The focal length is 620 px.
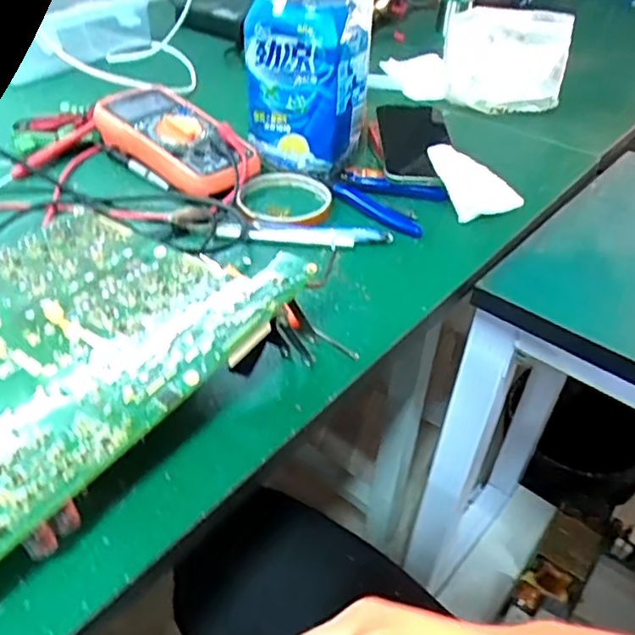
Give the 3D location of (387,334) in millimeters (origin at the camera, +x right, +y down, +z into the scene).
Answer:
(49, 12, 432)

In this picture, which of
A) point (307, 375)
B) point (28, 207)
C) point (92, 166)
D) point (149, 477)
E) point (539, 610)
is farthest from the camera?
point (539, 610)

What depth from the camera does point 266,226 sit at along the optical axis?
0.512 m

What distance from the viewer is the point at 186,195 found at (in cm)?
55.3

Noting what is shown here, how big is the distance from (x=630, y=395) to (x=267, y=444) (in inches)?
11.16

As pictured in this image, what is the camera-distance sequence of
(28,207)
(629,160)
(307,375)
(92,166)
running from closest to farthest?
1. (307,375)
2. (28,207)
3. (92,166)
4. (629,160)

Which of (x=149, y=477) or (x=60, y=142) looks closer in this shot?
(x=149, y=477)

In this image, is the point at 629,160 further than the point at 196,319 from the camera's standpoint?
Yes

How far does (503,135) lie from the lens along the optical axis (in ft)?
2.345

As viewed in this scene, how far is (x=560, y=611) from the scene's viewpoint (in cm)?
83.9

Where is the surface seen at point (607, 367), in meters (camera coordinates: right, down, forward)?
(0.209, 0.036, 0.448)

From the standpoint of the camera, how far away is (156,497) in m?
0.323

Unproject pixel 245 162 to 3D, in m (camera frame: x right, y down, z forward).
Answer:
(-0.064, -0.139, 0.554)

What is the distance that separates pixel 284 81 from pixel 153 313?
0.290 m

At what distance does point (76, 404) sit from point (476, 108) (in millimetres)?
614

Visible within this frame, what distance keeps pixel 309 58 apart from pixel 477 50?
36.5 centimetres

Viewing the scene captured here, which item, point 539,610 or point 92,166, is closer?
point 92,166

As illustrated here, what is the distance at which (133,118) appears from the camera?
58.5cm

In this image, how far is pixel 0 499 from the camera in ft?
0.867

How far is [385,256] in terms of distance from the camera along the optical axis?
0.498 m

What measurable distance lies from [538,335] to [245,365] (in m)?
0.242

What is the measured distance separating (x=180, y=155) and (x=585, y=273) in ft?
1.235

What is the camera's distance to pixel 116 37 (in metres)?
0.868
